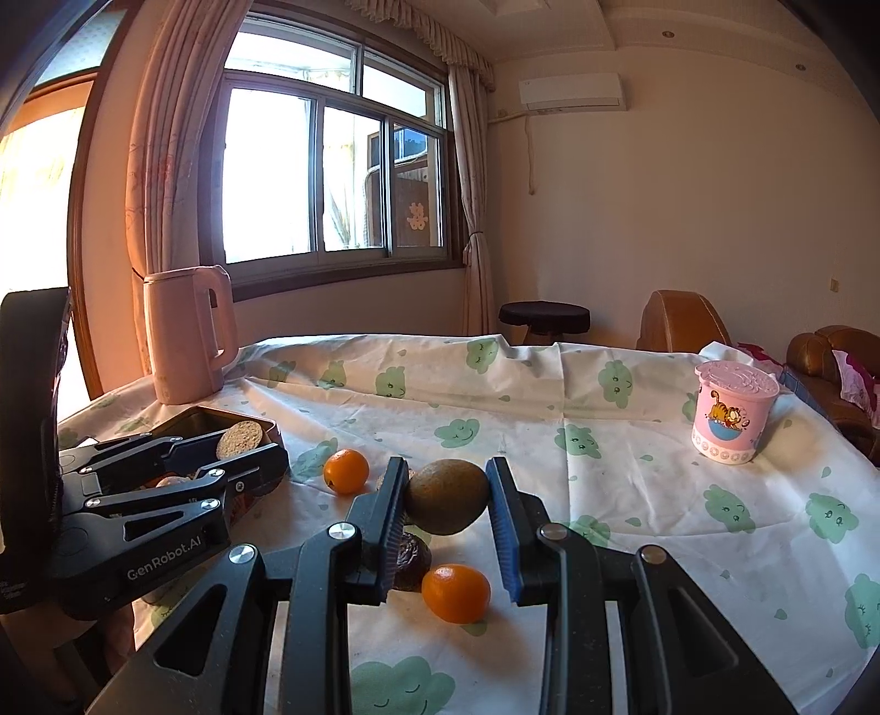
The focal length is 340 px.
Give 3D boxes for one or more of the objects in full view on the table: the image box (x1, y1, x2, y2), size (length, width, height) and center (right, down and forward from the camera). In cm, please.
orange tangerine: [421, 564, 491, 625]; [3.4, 2.7, 2.8]; [0.9, 12.7, 14.4] cm

